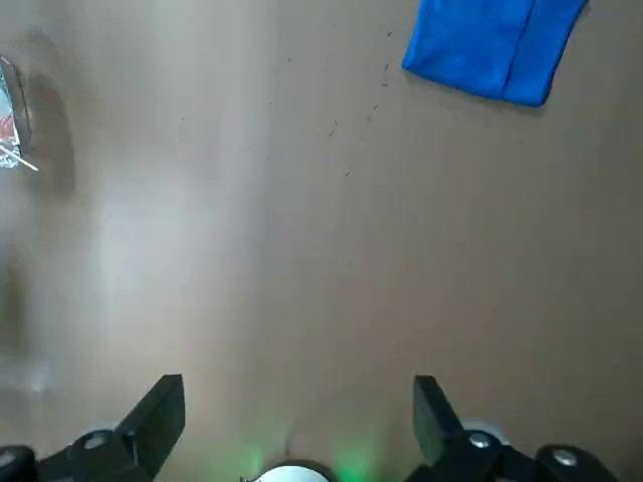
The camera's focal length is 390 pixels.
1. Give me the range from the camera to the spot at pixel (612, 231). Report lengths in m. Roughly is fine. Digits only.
0.51
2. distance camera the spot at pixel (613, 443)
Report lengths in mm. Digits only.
613
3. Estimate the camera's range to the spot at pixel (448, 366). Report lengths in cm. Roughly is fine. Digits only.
59
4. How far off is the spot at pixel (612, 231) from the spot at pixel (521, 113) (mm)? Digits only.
203
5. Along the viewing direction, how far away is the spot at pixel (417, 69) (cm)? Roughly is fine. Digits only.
45
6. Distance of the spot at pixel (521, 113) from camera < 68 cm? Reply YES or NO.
YES
